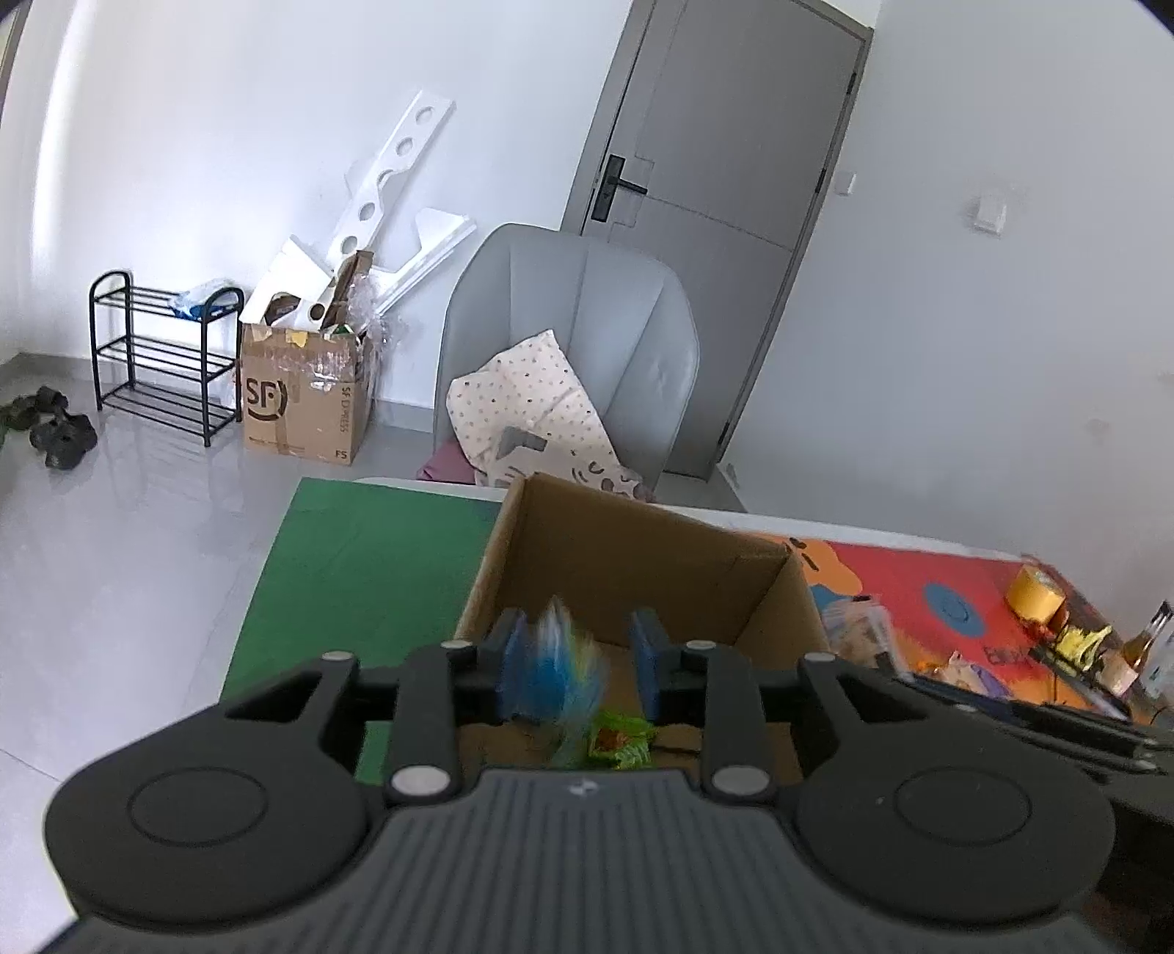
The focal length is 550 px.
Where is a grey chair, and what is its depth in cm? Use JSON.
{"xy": [573, 353], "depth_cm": 101.7}
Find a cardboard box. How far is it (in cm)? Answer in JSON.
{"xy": [632, 558], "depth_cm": 29.1}
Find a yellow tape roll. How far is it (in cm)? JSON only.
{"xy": [1035, 591], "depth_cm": 50.6}
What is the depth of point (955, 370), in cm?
110.8
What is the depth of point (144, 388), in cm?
158.9
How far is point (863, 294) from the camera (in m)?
1.471
